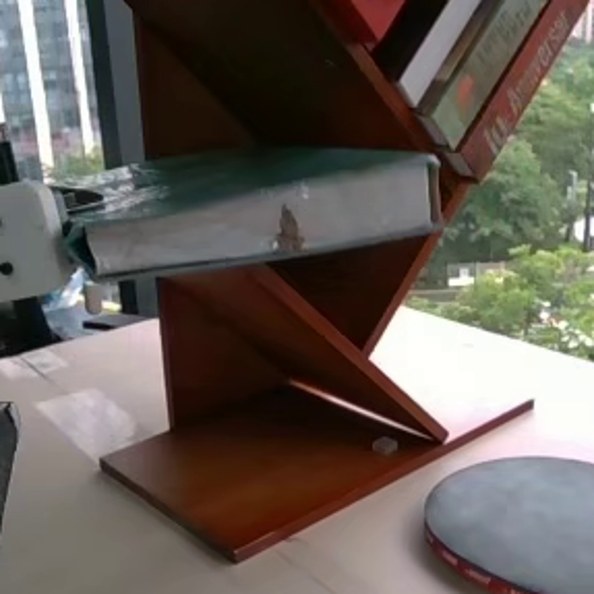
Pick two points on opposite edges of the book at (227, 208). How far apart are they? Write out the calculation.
Real span ≈ 15.8 cm
Opposite edges: (73, 224), (435, 187)
Span in the image = sqrt((435 - 73)^2 + (224 - 187)^2) = 364 px
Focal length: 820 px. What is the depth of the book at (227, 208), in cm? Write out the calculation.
Distance = focal length * real span / span in the image = 820 * 15.8 / 364 = 35.6 cm
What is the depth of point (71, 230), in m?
0.327
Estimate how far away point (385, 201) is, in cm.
35.5
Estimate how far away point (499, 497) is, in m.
0.451
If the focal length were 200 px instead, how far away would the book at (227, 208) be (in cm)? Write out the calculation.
Distance = focal length * real span / span in the image = 200 * 15.8 / 364 = 8.7 cm
